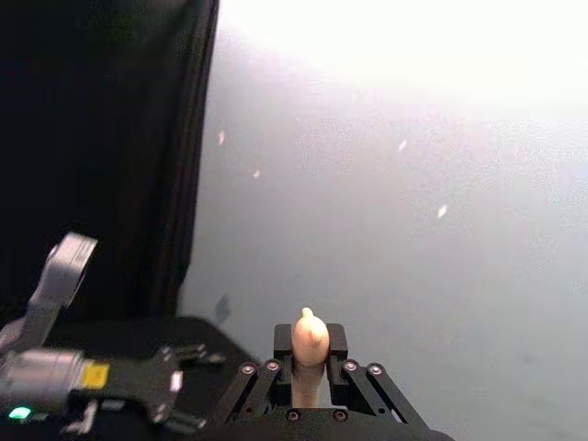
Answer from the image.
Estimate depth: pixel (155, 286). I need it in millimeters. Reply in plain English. Its depth is about 952mm.
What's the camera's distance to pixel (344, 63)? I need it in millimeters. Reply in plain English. About 614mm.
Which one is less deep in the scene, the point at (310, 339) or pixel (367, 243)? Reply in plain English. Pretty sure it's the point at (310, 339).
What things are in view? A black gripper, a pale tan object in its jaws, a second robot arm, a dark curtain-like backdrop and a plain grey surface with a few small white marks.
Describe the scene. A black gripper at the bottom centre holds a pale, tan object with a rounded body and a small knob on top. Another robot arm, grey and black with a yellow label and a green light, is at the lower left. Behind them are a dark curtain-like area on the left and a plain grey surface with a bright glare at the top.
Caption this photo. Robot gripper holding a pale, rounded object
